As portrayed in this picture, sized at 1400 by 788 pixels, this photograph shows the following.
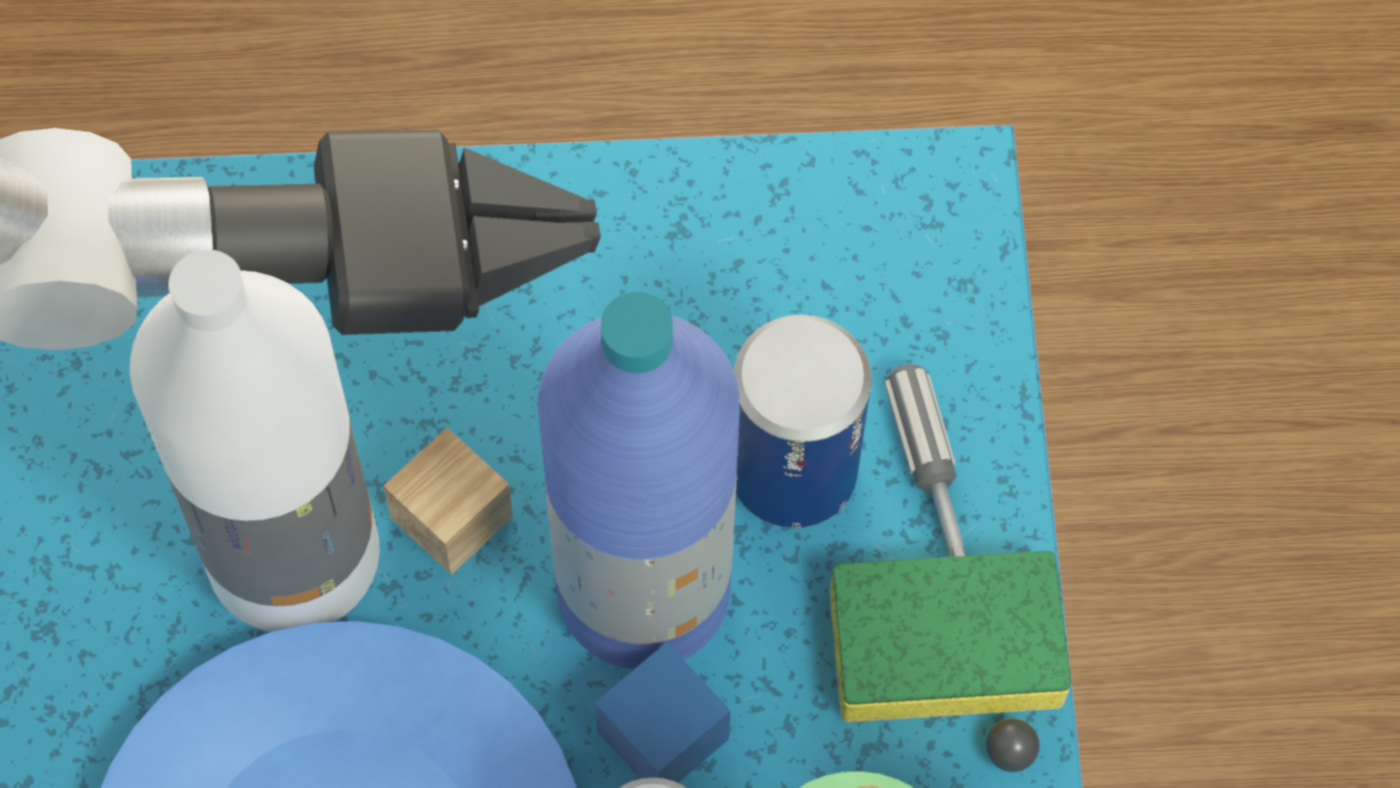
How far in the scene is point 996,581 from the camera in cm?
148.2

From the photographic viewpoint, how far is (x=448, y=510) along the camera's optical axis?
1.484m

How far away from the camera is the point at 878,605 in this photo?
1.476 metres

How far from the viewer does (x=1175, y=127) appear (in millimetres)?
2554

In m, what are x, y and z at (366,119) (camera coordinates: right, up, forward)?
(-0.284, 0.234, 2.550)

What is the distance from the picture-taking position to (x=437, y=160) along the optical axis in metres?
1.461

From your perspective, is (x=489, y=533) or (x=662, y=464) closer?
(x=662, y=464)

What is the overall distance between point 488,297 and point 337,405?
152 millimetres

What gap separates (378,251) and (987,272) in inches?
13.56

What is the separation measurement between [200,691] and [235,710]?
20 mm

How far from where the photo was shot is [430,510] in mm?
1484

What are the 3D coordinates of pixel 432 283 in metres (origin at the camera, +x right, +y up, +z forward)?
(-0.128, 0.053, 1.429)

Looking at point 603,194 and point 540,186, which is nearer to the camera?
point 540,186

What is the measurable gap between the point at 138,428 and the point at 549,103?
1.057 meters

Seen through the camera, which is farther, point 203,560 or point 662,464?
point 203,560

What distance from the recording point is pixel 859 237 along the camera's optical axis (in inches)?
62.86

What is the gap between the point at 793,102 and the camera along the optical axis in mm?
2560
